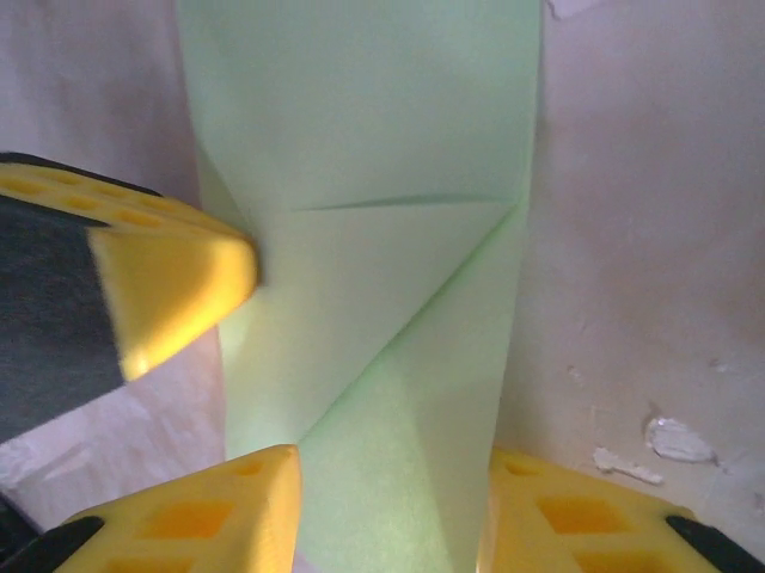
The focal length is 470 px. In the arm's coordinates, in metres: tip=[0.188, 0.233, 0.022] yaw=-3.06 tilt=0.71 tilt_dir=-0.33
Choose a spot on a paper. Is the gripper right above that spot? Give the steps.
Paper: pixel (365, 128)
Going straight down, the gripper lands at: (424, 441)
Error right in the picture ≈ -0.016 m
Error up in the picture ≈ 0.067 m
Picture right, in the arm's axes = (cos(yaw), sin(yaw)) = (cos(-3.06), sin(-3.06)) = (-0.997, -0.082)
Picture up, in the arm's axes = (-sin(yaw), cos(yaw)) = (0.082, -0.997)
Move = error right × picture right + error up × picture up = -0.016 × (-0.997, -0.082) + 0.067 × (0.082, -0.997) = (0.021, -0.065) m
Goal = tip + move = (0.188, 0.233) + (0.021, -0.065) = (0.209, 0.168) m
Length of the move = √(0.021² + (-0.065)²) = 0.068 m
Lined up (within 0.02 m)? 0.068 ≥ 0.02, so no
